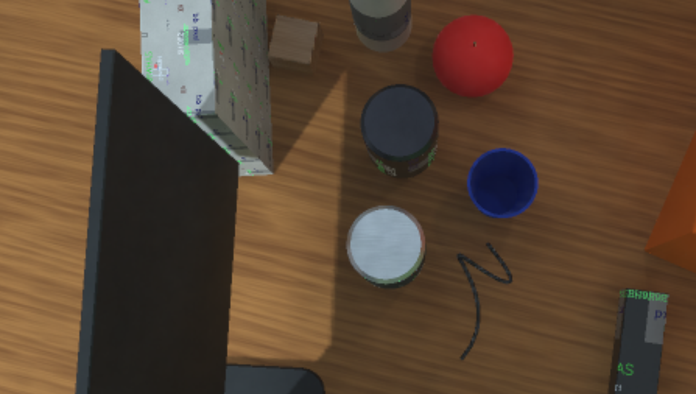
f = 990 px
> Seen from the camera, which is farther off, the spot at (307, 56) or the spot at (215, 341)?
The spot at (307, 56).
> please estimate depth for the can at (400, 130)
Approx. 94 cm.
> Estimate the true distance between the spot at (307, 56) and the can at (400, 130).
Approx. 15 cm.
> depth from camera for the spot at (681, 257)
Approx. 96 cm.
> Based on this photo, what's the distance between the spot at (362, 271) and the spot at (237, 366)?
Approx. 19 cm.
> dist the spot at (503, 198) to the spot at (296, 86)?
Approx. 25 cm.
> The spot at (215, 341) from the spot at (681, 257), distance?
Approx. 46 cm.
